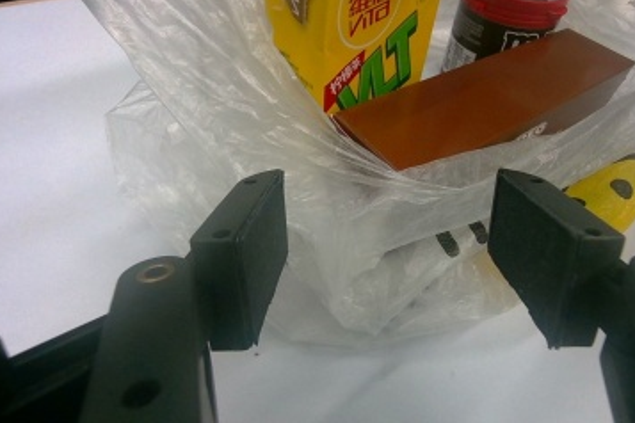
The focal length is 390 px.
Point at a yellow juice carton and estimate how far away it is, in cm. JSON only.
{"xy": [361, 41], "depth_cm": 15.8}
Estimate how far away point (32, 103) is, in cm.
24.0
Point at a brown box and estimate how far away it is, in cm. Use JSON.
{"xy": [484, 95], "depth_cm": 18.3}
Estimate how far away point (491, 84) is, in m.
0.191
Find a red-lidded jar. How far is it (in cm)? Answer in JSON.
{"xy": [498, 23], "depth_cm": 23.1}
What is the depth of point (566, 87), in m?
0.195
